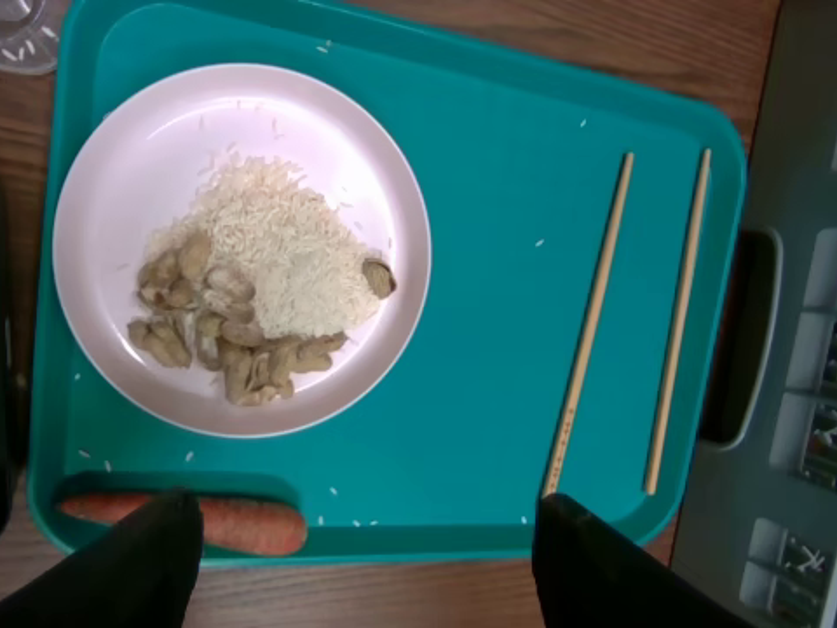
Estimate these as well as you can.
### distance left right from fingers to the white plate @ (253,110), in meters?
Just about 0.058 m to the left.

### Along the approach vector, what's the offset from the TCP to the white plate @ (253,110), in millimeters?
Still 230 mm.

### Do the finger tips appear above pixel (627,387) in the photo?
No.

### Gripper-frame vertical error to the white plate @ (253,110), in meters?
You'd move 0.039 m up.

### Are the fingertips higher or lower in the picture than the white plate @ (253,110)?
The fingertips are lower in the picture.

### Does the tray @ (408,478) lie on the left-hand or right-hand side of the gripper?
Pretty sure it's right.

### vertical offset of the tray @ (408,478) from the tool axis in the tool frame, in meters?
Move the gripper 0.171 m down.

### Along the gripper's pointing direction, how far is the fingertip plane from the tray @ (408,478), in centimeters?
19.8 cm more.

